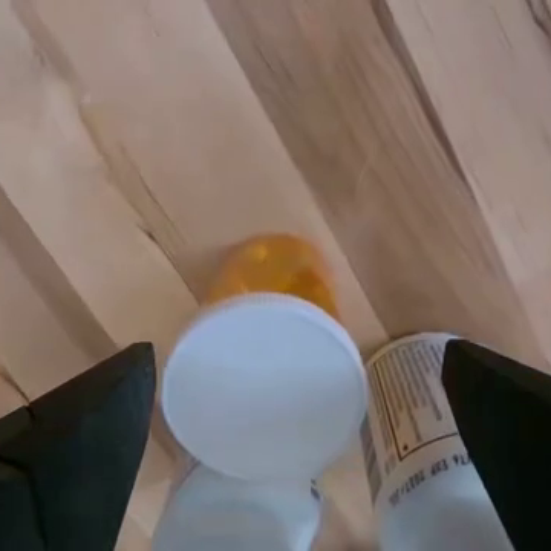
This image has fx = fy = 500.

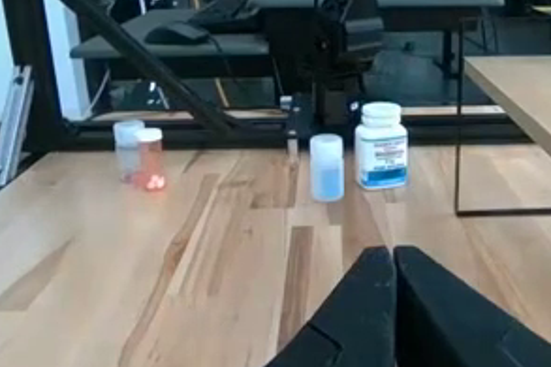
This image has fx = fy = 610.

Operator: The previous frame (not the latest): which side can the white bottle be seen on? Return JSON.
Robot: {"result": "right"}
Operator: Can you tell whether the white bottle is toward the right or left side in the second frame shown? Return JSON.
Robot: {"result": "right"}
